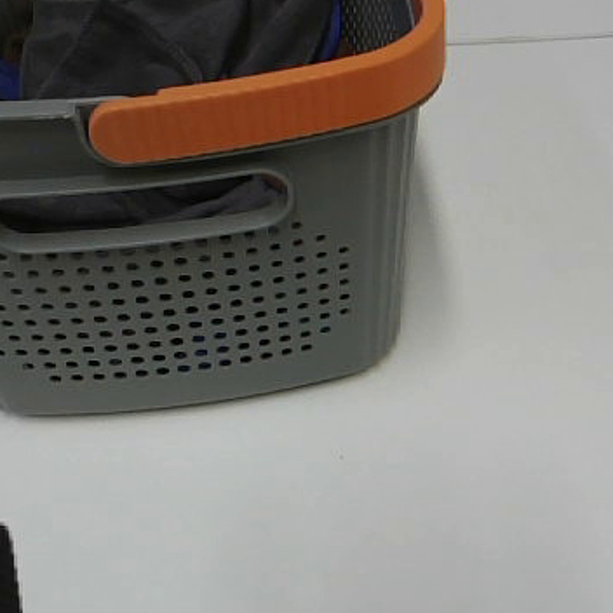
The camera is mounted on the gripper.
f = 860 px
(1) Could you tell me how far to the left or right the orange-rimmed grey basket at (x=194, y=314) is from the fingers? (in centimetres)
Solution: 7.0 centimetres left.
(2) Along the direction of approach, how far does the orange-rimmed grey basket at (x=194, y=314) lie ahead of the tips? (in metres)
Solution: About 0.275 metres.
